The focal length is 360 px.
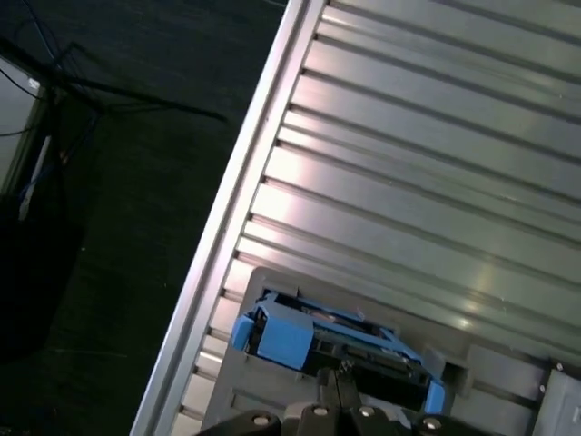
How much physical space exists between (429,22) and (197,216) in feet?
2.92

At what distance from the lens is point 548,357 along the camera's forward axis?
1.121 feet

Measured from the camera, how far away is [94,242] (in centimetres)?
111.4

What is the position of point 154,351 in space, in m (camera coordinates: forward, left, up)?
(1.106, 0.421, -0.402)

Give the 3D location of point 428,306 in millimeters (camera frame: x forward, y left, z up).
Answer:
(346, -133, -82)

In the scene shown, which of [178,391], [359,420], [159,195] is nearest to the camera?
[359,420]

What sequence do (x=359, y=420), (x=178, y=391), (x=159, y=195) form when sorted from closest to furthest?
(x=359, y=420), (x=178, y=391), (x=159, y=195)

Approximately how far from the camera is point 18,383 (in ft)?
3.63

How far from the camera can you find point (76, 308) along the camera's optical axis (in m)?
1.11

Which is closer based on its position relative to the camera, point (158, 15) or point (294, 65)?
point (294, 65)

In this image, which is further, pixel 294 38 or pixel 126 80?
pixel 126 80

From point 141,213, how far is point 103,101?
378mm

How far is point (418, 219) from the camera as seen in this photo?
348 mm

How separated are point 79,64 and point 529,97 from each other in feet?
4.14

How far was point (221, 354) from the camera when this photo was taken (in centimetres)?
33.9

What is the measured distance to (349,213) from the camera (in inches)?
13.68

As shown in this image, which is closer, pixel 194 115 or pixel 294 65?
pixel 294 65

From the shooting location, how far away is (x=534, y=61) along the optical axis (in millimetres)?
354

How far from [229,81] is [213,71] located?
59 millimetres

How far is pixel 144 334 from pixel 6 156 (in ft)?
2.01

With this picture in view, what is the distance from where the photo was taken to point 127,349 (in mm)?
1107

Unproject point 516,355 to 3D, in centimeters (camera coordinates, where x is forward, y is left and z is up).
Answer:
(34.6, -22.1, -13.0)

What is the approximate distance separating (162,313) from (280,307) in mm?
985
